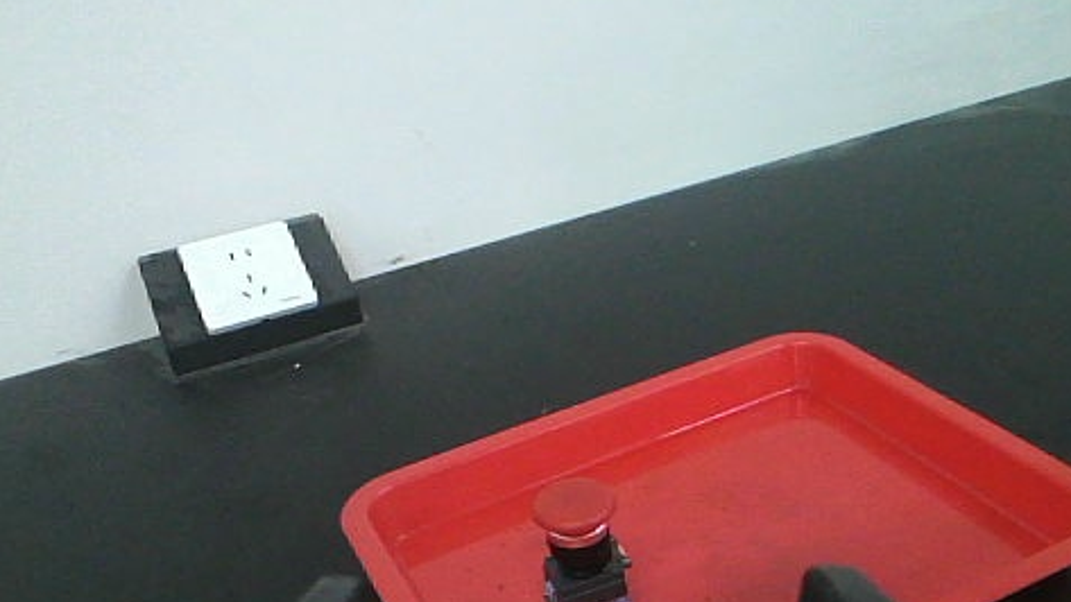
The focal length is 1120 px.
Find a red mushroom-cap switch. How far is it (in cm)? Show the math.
Location: (571, 508)
Endpoints: (533, 512), (612, 512)
Size in the image = 612 - 533 = 79 px
Physical size ≈ 3.6 cm
Distance from the camera = focal length * physical size / size in the image = 1120 * 3.6 / 79 = 51.0 cm
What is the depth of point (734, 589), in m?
0.554
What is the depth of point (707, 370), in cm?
69.6
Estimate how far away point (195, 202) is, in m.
0.890
